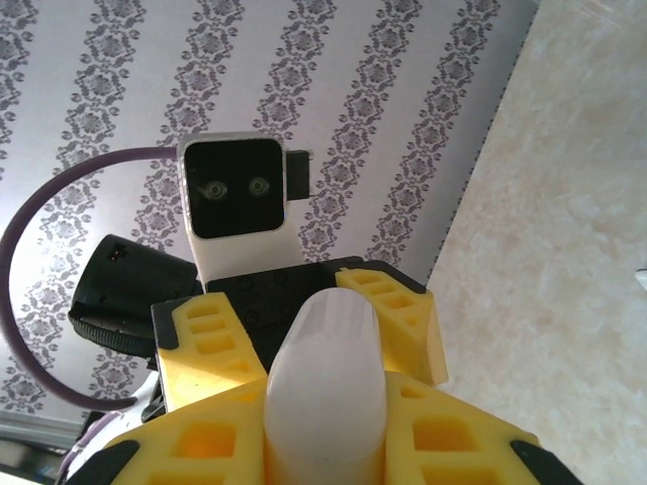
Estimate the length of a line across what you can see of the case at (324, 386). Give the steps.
True span ≈ 2.0 cm
Edge pixels: (267, 386), (385, 386)
Span in pixels = 385 − 267 = 118 px
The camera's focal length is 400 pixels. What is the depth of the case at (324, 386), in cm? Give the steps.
Distance = focal length × true span / span in pixels = 400 × 2.0 / 118 = 6.8 cm
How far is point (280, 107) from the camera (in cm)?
66.6
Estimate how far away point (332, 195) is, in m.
0.71
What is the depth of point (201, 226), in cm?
16.8
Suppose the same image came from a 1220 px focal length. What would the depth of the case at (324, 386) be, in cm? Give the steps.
Distance = focal length × true span / span in pixels = 1220 × 2.0 / 118 = 20.7 cm
